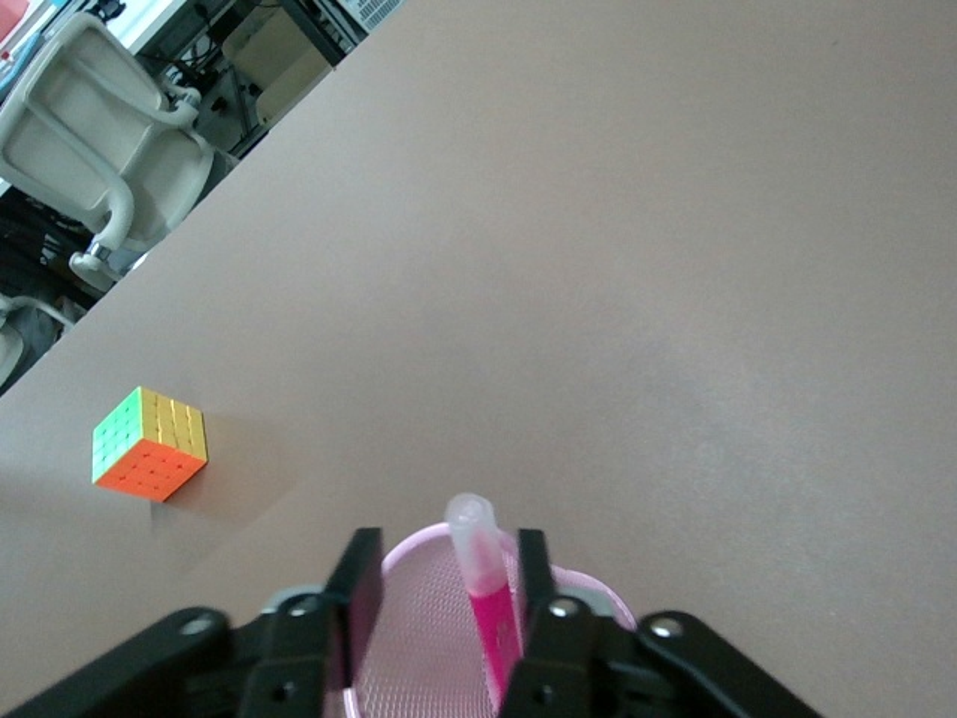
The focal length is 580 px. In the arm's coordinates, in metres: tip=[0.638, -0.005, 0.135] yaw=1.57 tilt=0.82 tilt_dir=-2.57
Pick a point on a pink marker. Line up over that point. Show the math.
Pink marker: pixel (482, 575)
Going straight down, the gripper lands at: (506, 605)
Gap right in the picture ≈ -0.003 m
Gap up in the picture ≈ 0.008 m
Picture right, in the arm's axes = (cos(yaw), sin(yaw)) = (cos(1.57), sin(1.57)) = (0.001, 1.000)
Picture up, in the arm's axes = (-sin(yaw), cos(yaw)) = (-1.000, 0.001)
Move = gap right × picture right + gap up × picture up = -0.003 × (0.001, 1.000) + 0.008 × (-1.000, 0.001) = (-0.008, -0.003) m
Goal = tip + move = (0.638, -0.005) + (-0.008, -0.003) = (0.630, -0.008) m
Distance to move = √((-0.008)² + (-0.003)²) = 0.009 m
Already lined up (within 0.02 m)? 0.009 < 0.02, so yes
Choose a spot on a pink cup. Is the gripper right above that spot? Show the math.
Pink cup: pixel (410, 636)
Going straight down, the gripper lands at: (506, 605)
Gap right in the picture ≈ -0.060 m
Gap up in the picture ≈ -0.002 m
Picture right, in the arm's axes = (cos(yaw), sin(yaw)) = (cos(1.57), sin(1.57)) = (0.001, 1.000)
Picture up, in the arm's axes = (-sin(yaw), cos(yaw)) = (-1.000, 0.001)
Move = gap right × picture right + gap up × picture up = -0.060 × (0.001, 1.000) + (-0.002) × (-1.000, 0.001) = (0.002, -0.060) m
Goal = tip + move = (0.638, -0.005) + (0.002, -0.060) = (0.640, -0.065) m
Distance to move = √(0.002² + (-0.060)²) = 0.060 m
Lined up (within 0.02 m)? 0.060 ≥ 0.02, so no
